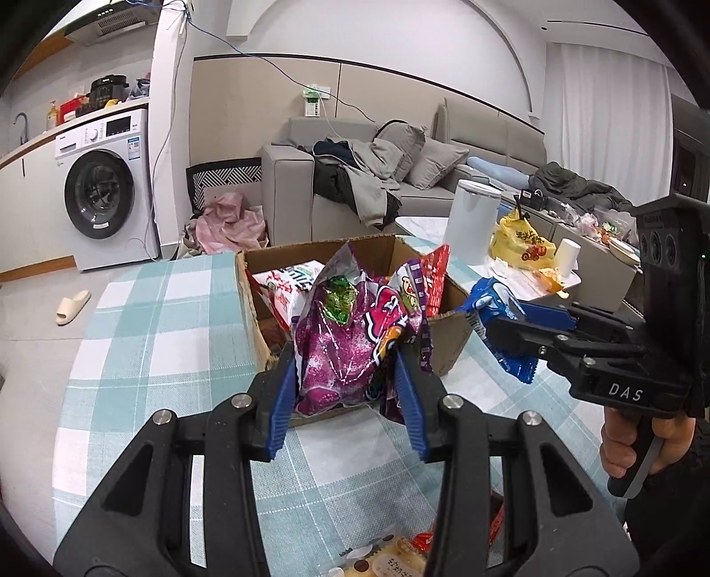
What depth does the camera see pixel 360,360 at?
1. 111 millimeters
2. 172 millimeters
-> 1.
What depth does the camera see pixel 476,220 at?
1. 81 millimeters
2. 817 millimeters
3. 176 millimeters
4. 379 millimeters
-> 2.
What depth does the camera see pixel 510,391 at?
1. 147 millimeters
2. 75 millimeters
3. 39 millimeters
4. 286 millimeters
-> 4.
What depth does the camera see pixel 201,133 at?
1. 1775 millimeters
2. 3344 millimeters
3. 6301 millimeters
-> 1.
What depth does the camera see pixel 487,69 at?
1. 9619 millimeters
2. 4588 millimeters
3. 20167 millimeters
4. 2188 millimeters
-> 4.
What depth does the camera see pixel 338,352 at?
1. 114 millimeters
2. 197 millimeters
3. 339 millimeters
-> 1.
